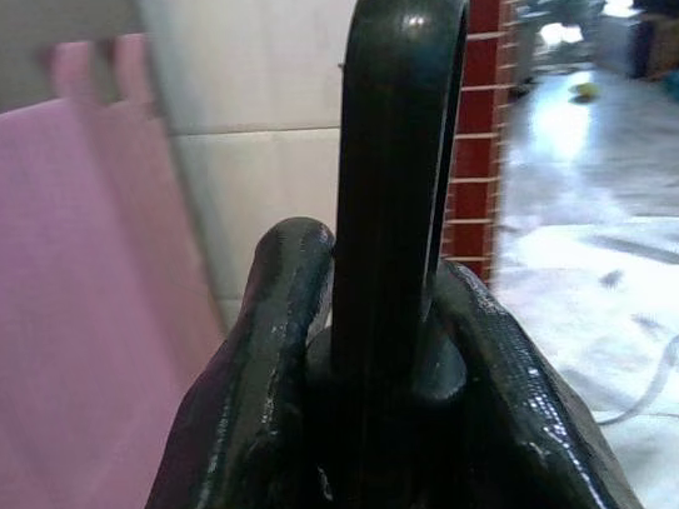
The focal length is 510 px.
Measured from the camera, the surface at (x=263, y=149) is 59.5 cm away.
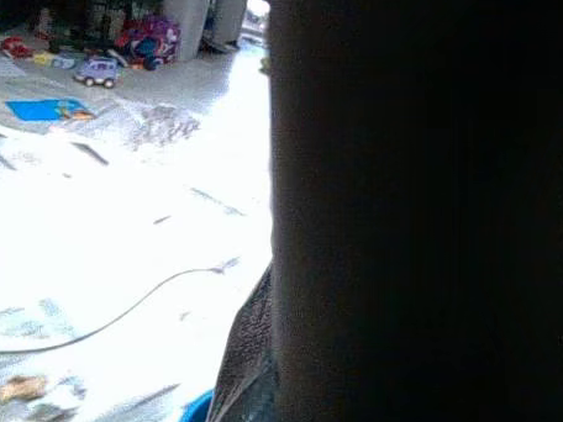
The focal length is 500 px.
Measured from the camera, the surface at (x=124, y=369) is 109.4 cm away.
